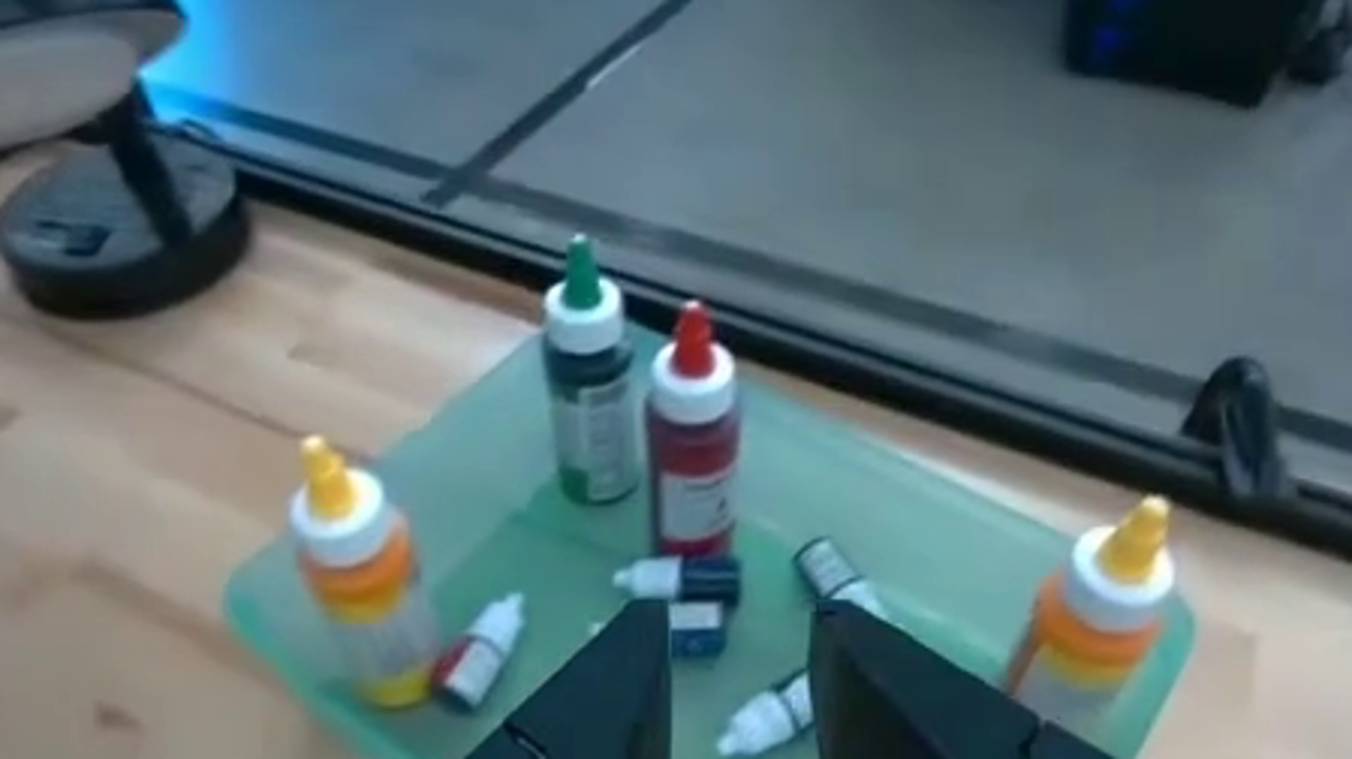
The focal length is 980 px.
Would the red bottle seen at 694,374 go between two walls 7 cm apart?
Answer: Yep.
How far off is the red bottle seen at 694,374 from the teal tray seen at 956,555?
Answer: 15 cm.
